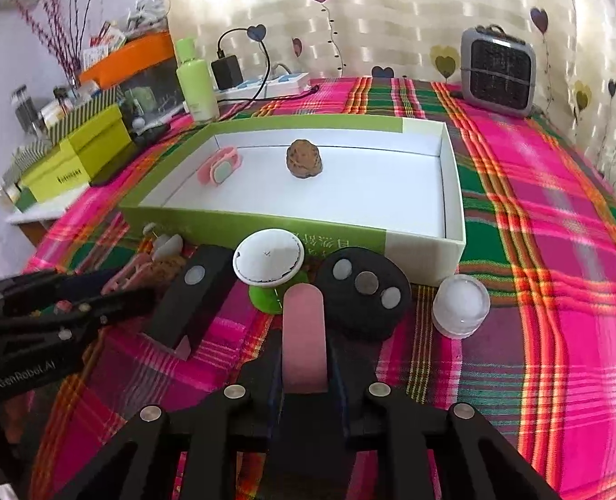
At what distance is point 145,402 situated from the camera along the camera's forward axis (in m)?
0.113

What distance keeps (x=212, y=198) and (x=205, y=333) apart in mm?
128

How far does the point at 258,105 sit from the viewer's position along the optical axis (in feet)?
1.322

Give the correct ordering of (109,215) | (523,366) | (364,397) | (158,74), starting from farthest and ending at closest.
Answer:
(158,74)
(109,215)
(523,366)
(364,397)

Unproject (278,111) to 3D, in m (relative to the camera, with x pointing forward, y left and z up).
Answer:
(0.355, 0.040, 0.195)

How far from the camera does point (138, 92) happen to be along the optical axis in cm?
47.7

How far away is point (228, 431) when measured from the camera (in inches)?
2.31

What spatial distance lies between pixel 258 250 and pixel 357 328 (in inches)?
2.32

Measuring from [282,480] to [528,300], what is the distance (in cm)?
15.4

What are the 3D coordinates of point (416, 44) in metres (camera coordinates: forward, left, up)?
(0.413, -0.219, 0.419)

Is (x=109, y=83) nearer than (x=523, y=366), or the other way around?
(x=523, y=366)

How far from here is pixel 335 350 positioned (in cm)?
10.0

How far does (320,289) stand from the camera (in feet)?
0.416

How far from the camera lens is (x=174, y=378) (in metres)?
0.122

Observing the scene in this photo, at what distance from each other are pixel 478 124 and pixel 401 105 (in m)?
0.111

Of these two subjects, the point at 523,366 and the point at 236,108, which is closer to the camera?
the point at 523,366

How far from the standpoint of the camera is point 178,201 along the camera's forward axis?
0.233 metres

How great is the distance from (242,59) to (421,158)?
0.544 meters

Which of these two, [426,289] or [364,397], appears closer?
[364,397]

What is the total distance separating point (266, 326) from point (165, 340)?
52mm

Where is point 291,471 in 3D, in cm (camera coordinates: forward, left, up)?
(8.7, 0.6, -9.0)

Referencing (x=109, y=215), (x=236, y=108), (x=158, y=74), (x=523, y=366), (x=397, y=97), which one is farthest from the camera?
(x=158, y=74)

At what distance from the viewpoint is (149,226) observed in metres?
0.186
